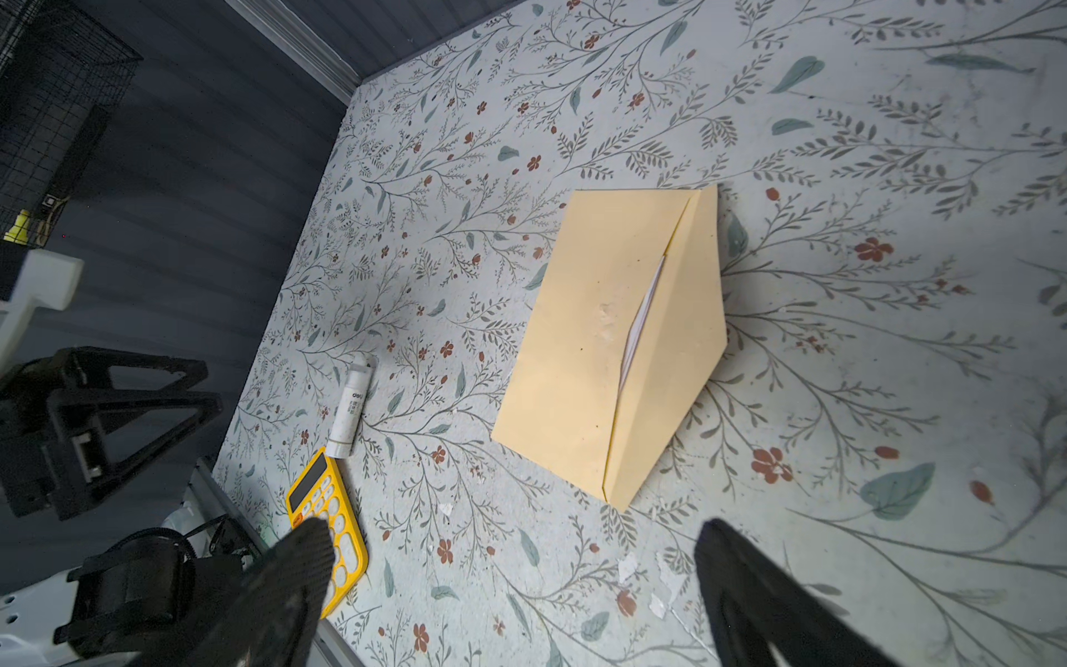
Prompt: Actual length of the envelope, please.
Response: 21.9cm

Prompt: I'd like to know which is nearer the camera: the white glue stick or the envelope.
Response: the envelope

